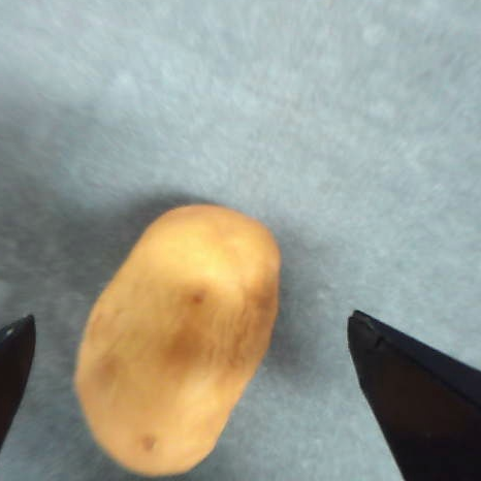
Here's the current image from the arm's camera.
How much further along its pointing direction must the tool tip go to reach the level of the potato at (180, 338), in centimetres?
Roughly 0.7 centimetres ahead of the tips.
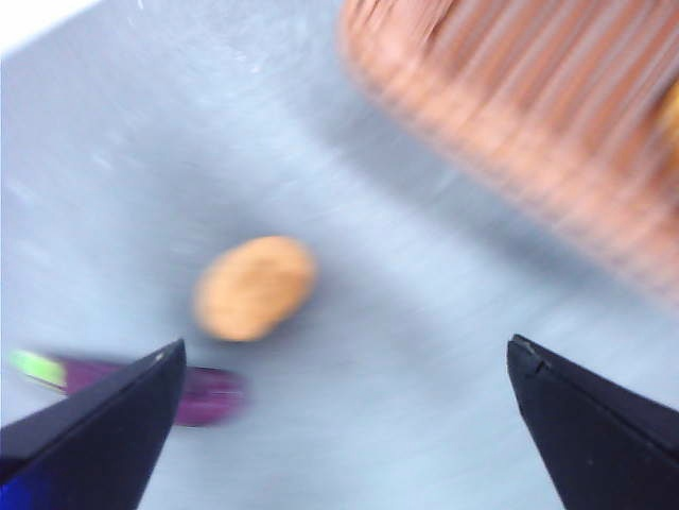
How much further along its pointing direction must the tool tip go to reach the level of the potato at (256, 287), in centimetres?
Roughly 20.4 centimetres ahead of the tips.
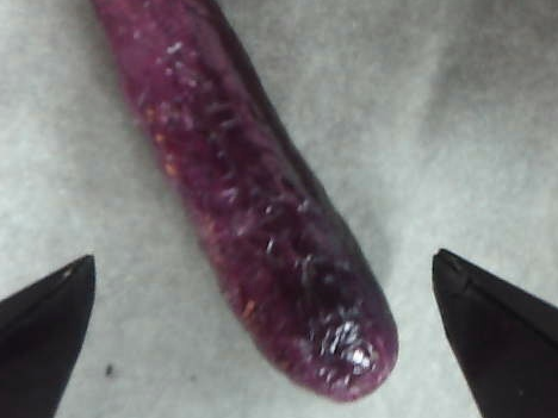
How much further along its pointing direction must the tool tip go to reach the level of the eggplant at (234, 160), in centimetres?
Roughly 1.9 centimetres ahead of the tips.
